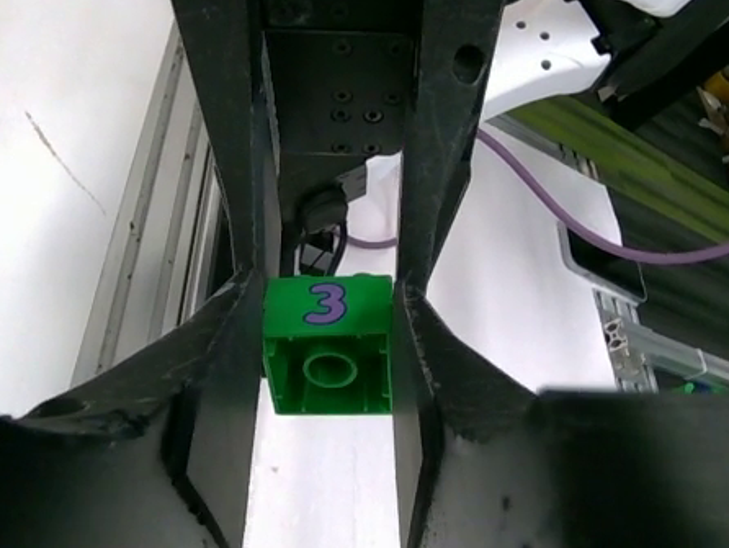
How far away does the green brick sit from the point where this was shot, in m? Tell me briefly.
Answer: The distance from the camera to the green brick is 0.149m.
